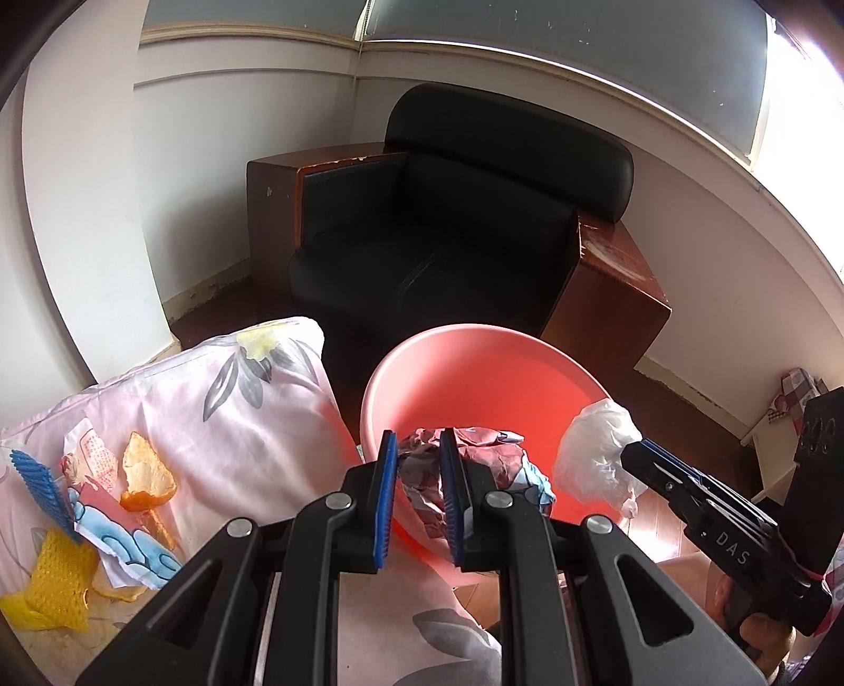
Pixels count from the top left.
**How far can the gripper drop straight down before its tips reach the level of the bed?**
86 millimetres

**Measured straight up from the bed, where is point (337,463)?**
0 millimetres

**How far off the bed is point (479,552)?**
128 millimetres

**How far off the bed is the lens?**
204 millimetres

